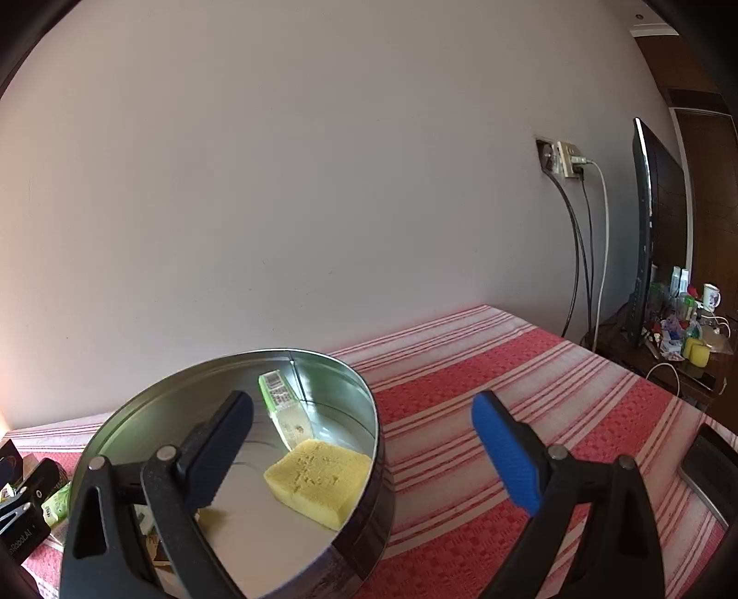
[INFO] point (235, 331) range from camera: 360 mm
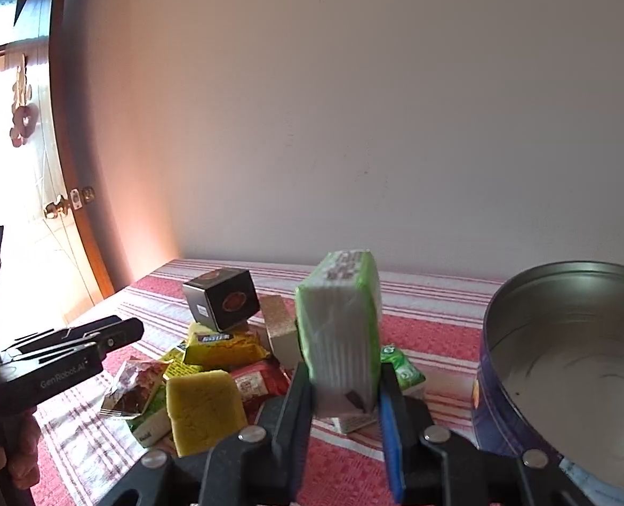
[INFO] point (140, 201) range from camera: 746 mm
